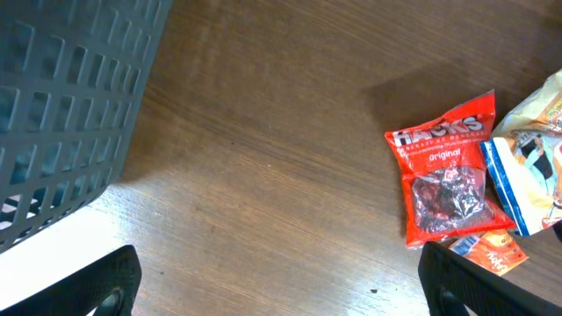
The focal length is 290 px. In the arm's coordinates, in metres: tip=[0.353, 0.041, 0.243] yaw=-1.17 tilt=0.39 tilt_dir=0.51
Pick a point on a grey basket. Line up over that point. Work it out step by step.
Grey basket: pixel (71, 96)
Where the gripper would land: (290, 171)
Offset right in the picture ≈ -0.164 m
Offset up in the picture ≈ 0.070 m
Picture right, in the arm's axes = (cos(yaw), sin(yaw)) = (cos(-1.17), sin(-1.17)) = (0.390, -0.921)
Picture up, in the arm's axes = (-sin(yaw), cos(yaw)) = (0.921, 0.390)
Move = offset right × picture right + offset up × picture up = -0.164 × (0.390, -0.921) + 0.070 × (0.921, 0.390) = (0.001, 0.178) m
Target = tip + move = (0.353, 0.041) + (0.001, 0.178) = (0.354, 0.219) m
Length of the move = √(0.001² + 0.178²) = 0.178 m
Lined up already (within 0.02 m)? 0.178 ≥ 0.02, so no
